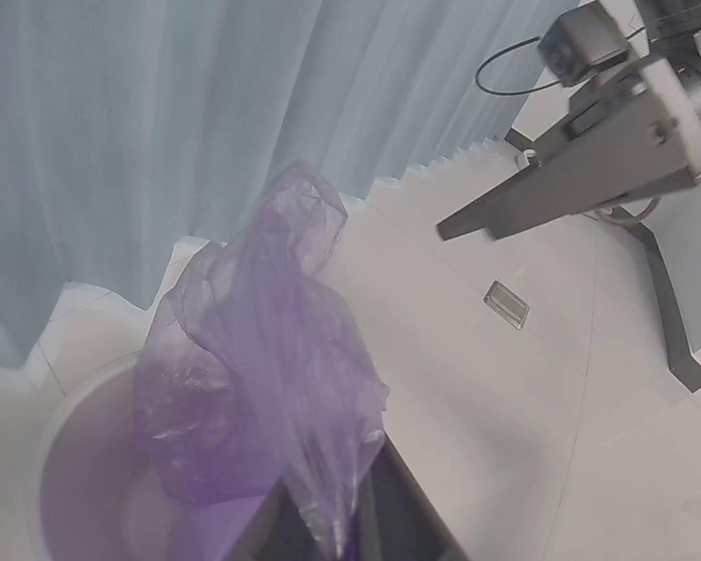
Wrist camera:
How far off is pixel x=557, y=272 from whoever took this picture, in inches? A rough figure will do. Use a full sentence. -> The range from the camera to pixel x=557, y=272 is 41 inches.
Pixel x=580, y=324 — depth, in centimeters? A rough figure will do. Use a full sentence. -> Relative to the camera, pixel x=580, y=324 sits at a depth of 90 centimeters.
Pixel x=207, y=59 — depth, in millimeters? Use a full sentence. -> Pixel x=207, y=59 is at a depth of 367 millimeters.
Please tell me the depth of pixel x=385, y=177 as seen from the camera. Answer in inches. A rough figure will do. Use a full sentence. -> Pixel x=385, y=177 has a depth from the camera of 40 inches.
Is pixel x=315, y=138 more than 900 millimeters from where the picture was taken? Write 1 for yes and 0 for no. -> 0
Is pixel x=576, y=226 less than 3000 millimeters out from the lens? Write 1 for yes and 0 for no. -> 1
